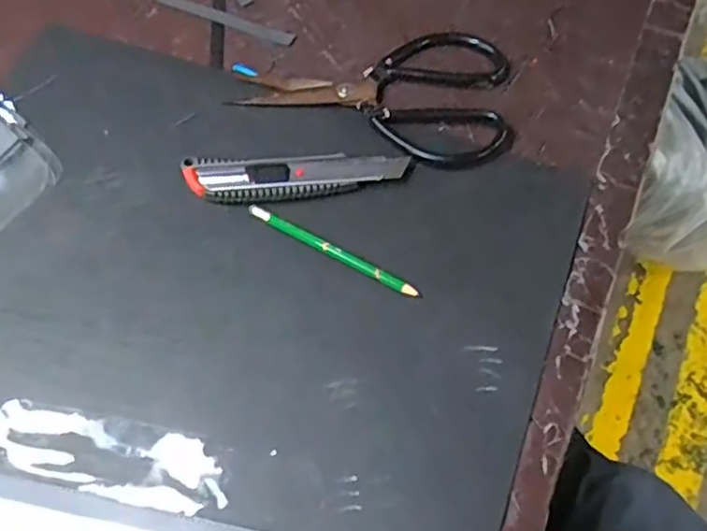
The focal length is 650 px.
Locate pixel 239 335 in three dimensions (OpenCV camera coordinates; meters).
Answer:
(-0.078, 0.048, 0.445)

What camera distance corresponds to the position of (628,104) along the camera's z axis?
0.525m

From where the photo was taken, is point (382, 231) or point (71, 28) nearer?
point (382, 231)

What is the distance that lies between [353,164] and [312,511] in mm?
244

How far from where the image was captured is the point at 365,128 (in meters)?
0.505

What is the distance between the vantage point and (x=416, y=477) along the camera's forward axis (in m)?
0.402

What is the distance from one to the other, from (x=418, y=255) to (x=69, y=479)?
0.879ft

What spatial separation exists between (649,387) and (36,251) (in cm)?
109.9

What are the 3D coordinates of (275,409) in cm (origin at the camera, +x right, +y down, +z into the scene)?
(-5.0, 9.3, 41.9)

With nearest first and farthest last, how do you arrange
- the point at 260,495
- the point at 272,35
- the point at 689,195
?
the point at 260,495 → the point at 272,35 → the point at 689,195

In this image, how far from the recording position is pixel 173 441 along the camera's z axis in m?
0.411

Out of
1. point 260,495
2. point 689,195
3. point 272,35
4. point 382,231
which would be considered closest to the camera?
point 260,495

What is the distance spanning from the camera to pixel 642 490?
19.42 inches

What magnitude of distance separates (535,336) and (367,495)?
0.504 ft

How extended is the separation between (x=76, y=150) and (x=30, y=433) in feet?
0.728

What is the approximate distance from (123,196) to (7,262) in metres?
0.095

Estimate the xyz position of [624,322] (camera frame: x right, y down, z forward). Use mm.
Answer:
(529, 112, 1272)

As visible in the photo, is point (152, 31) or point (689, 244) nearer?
point (152, 31)

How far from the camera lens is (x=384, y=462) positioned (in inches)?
15.98

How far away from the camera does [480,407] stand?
0.418 m

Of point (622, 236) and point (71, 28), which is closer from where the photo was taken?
point (622, 236)

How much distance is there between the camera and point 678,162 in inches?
45.33

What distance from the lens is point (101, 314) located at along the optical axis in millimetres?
453
